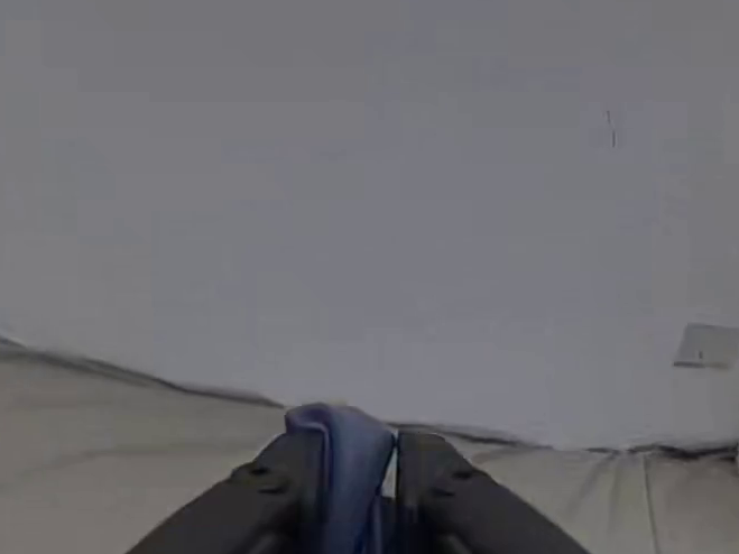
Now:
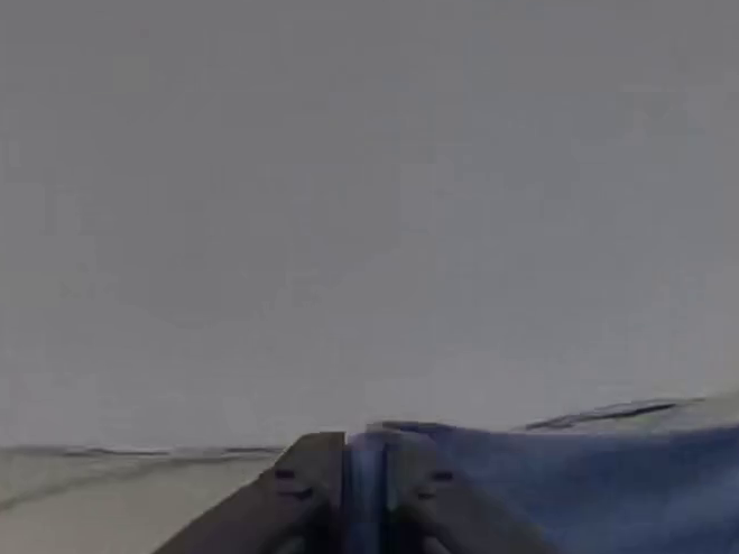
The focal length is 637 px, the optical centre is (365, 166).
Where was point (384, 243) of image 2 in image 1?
[301, 210]
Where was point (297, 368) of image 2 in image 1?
[184, 303]
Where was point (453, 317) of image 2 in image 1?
[342, 299]
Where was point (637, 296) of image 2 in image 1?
[515, 332]
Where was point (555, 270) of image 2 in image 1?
[448, 284]
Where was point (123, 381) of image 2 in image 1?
[16, 267]
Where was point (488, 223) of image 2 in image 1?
[400, 221]
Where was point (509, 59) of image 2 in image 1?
[466, 81]
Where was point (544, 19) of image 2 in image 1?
[508, 56]
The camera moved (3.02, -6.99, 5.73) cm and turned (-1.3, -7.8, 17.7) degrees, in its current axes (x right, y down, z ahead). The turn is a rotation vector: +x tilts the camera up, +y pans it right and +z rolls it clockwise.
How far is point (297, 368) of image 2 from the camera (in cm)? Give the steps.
In image 1: (184, 303)
Lens distortion: too large to triangulate
Depth by eye ~ 107.7 cm
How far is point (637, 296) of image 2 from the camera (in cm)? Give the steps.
In image 1: (515, 332)
Lens distortion: too large to triangulate
Depth by eye ~ 106.9 cm
